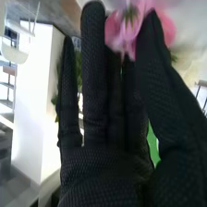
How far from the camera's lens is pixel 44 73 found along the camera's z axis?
98.39 inches

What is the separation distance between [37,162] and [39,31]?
1806 mm

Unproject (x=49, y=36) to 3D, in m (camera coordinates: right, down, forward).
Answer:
(-1.352, -0.916, 2.546)

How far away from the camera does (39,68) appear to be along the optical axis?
2.512 m

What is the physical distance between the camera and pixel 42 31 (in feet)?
8.379

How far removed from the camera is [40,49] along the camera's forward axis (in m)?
2.537

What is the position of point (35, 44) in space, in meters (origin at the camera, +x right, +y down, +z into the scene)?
(-1.697, -0.815, 2.547)

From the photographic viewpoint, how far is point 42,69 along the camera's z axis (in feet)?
8.221

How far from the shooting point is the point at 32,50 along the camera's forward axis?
254.3 cm

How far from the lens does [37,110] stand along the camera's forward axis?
8.154ft

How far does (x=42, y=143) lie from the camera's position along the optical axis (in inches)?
97.18
